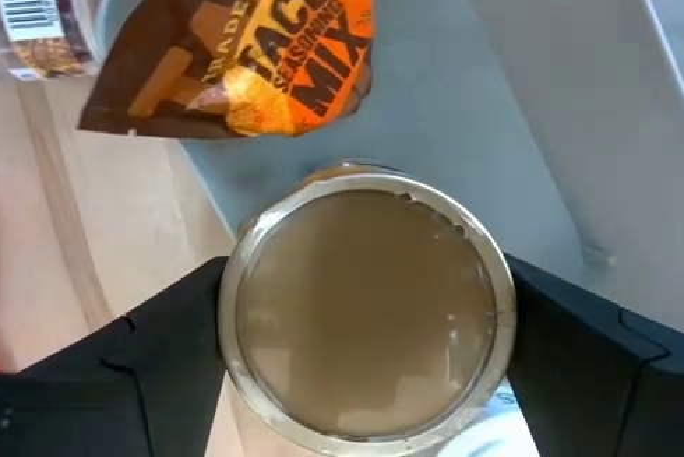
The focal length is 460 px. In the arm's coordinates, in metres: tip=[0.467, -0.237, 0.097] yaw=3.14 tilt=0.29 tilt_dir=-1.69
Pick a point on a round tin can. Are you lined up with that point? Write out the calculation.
Round tin can: pixel (366, 319)
Spot straight below the gripper: (368, 280)
Gap right in the picture ≈ -0.003 m
Gap up in the picture ≈ -0.003 m
Picture right, in the arm's axes = (cos(yaw), sin(yaw)) = (cos(3.14), sin(3.14)) = (-1.000, 0.002)
Picture up, in the arm's axes = (-sin(yaw), cos(yaw)) = (-0.002, -1.000)
Move = gap right × picture right + gap up × picture up = -0.003 × (-1.000, 0.002) + (-0.003) × (-0.002, -1.000) = (0.003, 0.003) m
Goal = tip + move = (0.467, -0.237) + (0.003, 0.003) = (0.470, -0.234) m
Distance to move = √(0.003² + 0.003²) = 0.004 m
Lined up (within 0.02 m)? 0.004 < 0.02, so yes
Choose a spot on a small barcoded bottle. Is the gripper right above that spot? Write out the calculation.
Small barcoded bottle: pixel (13, 17)
Spot straight below the gripper: (368, 280)
Gap right in the picture ≈ -0.114 m
Gap up in the picture ≈ 0.078 m
Picture right, in the arm's axes = (cos(yaw), sin(yaw)) = (cos(3.14), sin(3.14)) = (-1.000, 0.002)
Picture up, in the arm's axes = (-sin(yaw), cos(yaw)) = (-0.002, -1.000)
Move = gap right × picture right + gap up × picture up = -0.114 × (-1.000, 0.002) + 0.078 × (-0.002, -1.000) = (0.114, -0.078) m
Goal = tip + move = (0.467, -0.237) + (0.114, -0.078) = (0.581, -0.315) m
Distance to move = √(0.114² + (-0.078)²) = 0.138 m
Lined up (within 0.02 m)? 0.138 ≥ 0.02, so no
